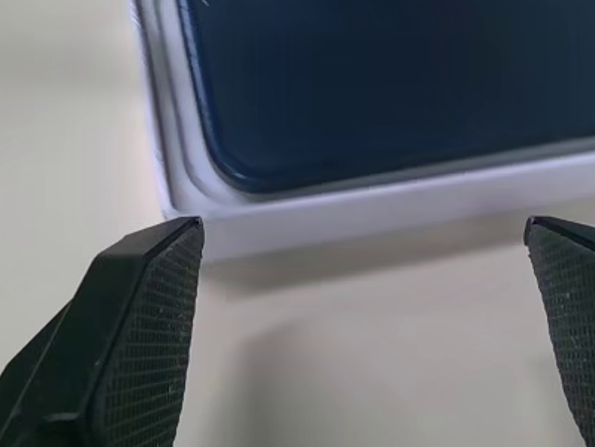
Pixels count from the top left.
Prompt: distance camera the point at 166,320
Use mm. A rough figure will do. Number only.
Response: 81

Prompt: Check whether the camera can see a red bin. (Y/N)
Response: N

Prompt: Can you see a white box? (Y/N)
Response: Y

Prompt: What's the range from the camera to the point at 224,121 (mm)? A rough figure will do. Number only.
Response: 127

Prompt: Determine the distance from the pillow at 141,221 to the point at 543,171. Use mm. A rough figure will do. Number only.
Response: Not in view

